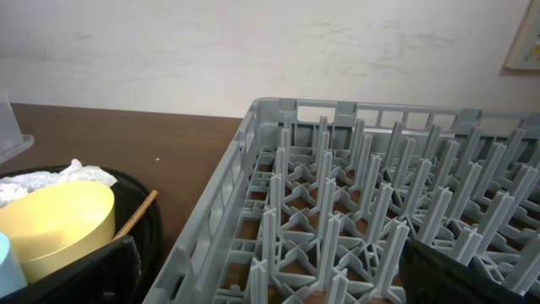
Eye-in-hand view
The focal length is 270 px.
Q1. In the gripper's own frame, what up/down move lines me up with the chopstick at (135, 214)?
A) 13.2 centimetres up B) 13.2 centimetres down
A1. B) 13.2 centimetres down

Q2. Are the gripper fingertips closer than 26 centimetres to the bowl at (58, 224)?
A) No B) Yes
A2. A) No

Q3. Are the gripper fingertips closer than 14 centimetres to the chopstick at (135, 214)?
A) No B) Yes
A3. A) No

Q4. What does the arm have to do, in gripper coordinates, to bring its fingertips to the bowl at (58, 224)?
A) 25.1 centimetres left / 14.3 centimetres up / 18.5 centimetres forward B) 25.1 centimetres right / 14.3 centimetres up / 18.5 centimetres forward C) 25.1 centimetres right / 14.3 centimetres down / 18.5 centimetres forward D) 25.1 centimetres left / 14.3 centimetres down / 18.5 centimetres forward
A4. D) 25.1 centimetres left / 14.3 centimetres down / 18.5 centimetres forward

